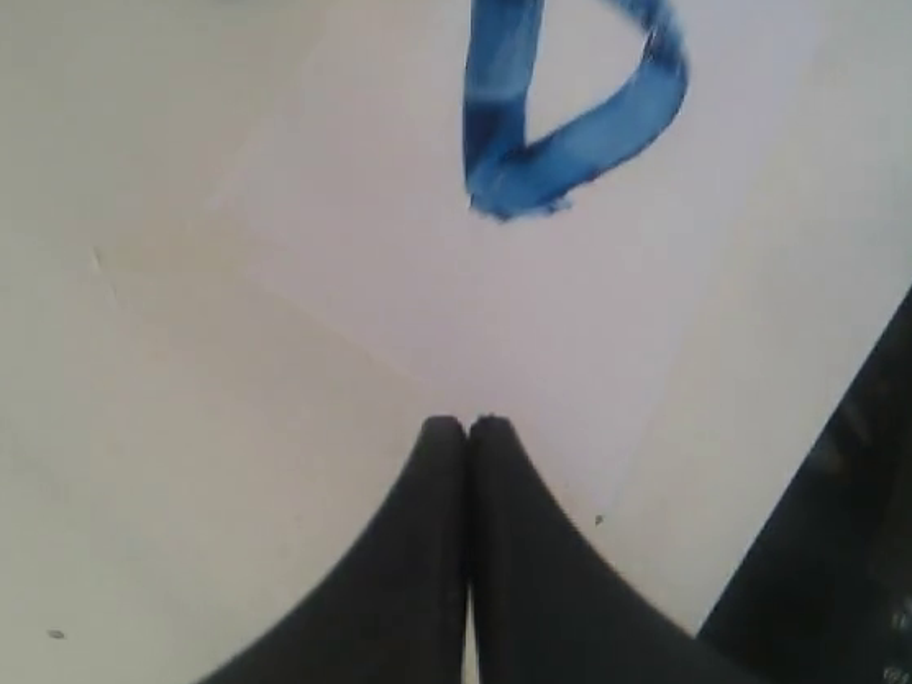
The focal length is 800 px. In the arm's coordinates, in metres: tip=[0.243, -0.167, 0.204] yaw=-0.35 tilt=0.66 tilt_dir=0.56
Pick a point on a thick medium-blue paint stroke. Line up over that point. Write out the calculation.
Thick medium-blue paint stroke: at (517, 176)
Where the gripper would land: (229, 418)
Error right in the image ≈ 0.114 m
Error up in the image ≈ 0.100 m
Image right, in the arm's axes = (cos(yaw), sin(yaw)) = (cos(-0.35), sin(-0.35)) = (0.939, -0.343)
Image up, in the arm's axes = (-sin(yaw), cos(yaw)) = (0.343, 0.939)
Move = error right * image right + error up * image up = 0.114 * (0.939, -0.343) + 0.100 * (0.343, 0.939) = (0.141, 0.055) m
New position = tip + move = (0.243, -0.167) + (0.141, 0.055) = (0.384, -0.112) m
Length of the move = sqrt(0.141^2 + 0.055^2) = 0.151 m
Lined up before moving (within 0.02 m)? 0.151 >= 0.02, so no
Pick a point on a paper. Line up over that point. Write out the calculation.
Paper: at (543, 319)
Where the gripper would land: (229, 418)
Error right in the image ≈ 0.128 m
Error up in the image ≈ 0.039 m
Image right, in the arm's axes = (cos(yaw), sin(yaw)) = (cos(-0.35), sin(-0.35)) = (0.939, -0.343)
Image up, in the arm's axes = (-sin(yaw), cos(yaw)) = (0.343, 0.939)
Move = error right * image right + error up * image up = 0.128 * (0.939, -0.343) + 0.039 * (0.343, 0.939) = (0.134, -0.007) m
New position = tip + move = (0.243, -0.167) + (0.134, -0.007) = (0.377, -0.174) m
Length of the move = sqrt(0.134^2 + (-0.007)^2) = 0.134 m
Lined up before moving (within 0.02 m)? 0.134 >= 0.02, so no
